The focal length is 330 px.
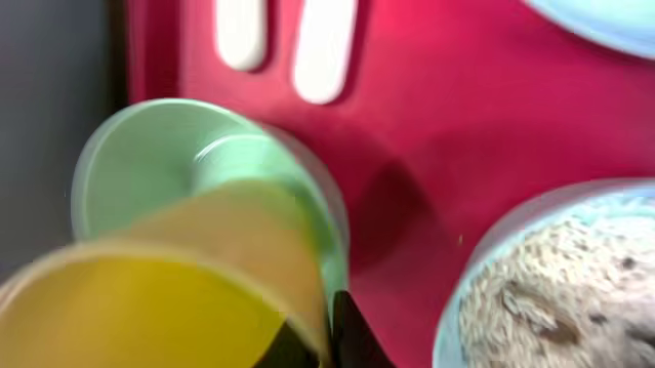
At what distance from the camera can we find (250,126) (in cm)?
14.8

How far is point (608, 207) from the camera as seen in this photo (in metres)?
0.113

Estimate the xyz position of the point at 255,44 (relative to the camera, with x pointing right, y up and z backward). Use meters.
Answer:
(-0.031, 0.059, -0.141)

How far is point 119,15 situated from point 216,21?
6.4 centimetres

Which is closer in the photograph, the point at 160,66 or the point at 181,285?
the point at 181,285

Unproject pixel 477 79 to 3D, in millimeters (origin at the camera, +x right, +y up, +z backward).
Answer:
(56, 39, -125)

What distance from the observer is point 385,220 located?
0.149m

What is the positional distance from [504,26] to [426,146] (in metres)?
0.050

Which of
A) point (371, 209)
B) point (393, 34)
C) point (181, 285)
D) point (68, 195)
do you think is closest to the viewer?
point (181, 285)

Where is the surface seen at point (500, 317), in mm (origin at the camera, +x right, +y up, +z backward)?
(65, -50, -124)

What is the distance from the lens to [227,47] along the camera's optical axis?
0.476ft

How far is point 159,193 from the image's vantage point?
15.5 centimetres

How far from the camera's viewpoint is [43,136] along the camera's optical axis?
155mm

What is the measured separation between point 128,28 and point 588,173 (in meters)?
0.213

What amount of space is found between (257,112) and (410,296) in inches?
4.40

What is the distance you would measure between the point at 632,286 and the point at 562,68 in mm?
80

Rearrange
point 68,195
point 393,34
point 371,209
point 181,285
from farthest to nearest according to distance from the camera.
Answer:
point 68,195 > point 371,209 > point 393,34 > point 181,285

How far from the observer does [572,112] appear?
0.118m

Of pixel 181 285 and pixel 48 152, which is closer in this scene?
pixel 181 285

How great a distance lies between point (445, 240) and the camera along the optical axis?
0.470 ft

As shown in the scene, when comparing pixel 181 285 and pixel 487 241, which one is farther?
pixel 487 241

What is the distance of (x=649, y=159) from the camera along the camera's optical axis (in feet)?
0.377

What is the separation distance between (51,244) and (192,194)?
0.081 meters
